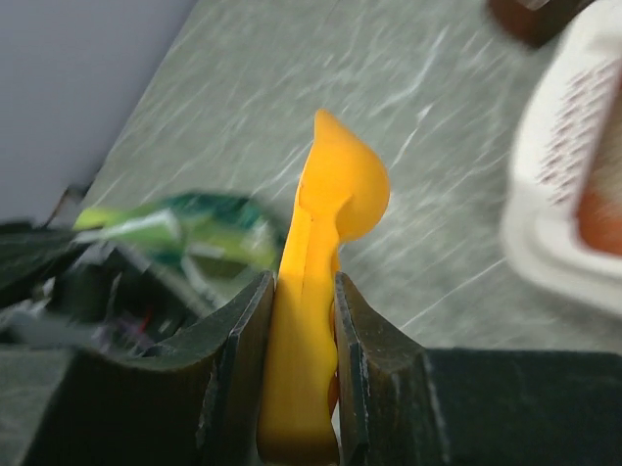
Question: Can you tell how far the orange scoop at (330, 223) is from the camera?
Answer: Around 6.6 inches

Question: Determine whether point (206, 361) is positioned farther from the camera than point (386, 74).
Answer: No

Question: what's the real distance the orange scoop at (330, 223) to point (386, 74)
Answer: Around 17.6 inches

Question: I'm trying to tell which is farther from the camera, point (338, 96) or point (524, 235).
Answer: Point (338, 96)

